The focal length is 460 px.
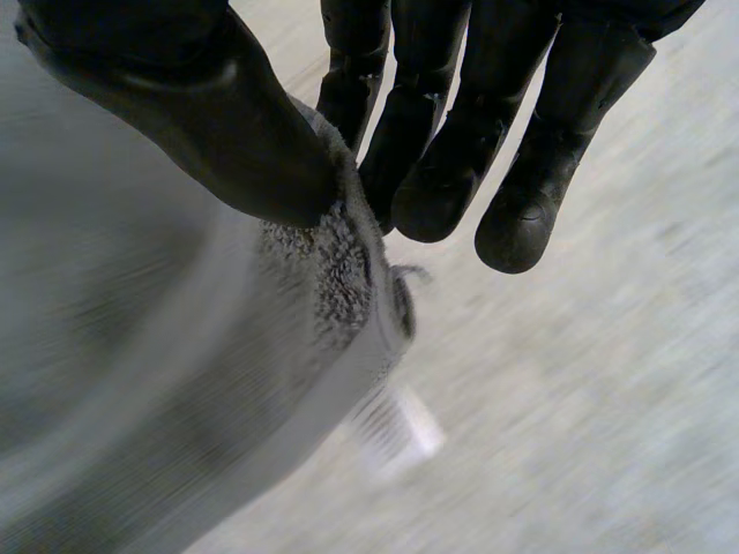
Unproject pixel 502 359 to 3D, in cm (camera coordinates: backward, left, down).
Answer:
(-54.0, -16.3, 10.3)

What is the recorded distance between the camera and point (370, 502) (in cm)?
52.0

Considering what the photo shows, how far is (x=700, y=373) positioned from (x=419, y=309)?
330mm

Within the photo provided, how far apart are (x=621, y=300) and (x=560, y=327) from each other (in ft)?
0.26

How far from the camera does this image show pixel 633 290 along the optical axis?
0.54 metres

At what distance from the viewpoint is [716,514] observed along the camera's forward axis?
49.8cm

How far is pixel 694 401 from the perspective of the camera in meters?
0.52

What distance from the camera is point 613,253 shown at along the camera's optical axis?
21.55 inches

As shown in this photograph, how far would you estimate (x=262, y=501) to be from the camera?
1.715 feet

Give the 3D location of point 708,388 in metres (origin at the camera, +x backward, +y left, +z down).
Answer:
(-0.517, -0.394, 0.132)

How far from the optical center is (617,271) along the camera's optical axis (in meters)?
0.54

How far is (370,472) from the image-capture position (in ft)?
1.73

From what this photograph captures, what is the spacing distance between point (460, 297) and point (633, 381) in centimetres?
22.1

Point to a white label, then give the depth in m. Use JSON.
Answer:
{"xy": [398, 428], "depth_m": 0.534}

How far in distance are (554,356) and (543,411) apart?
2.60 inches
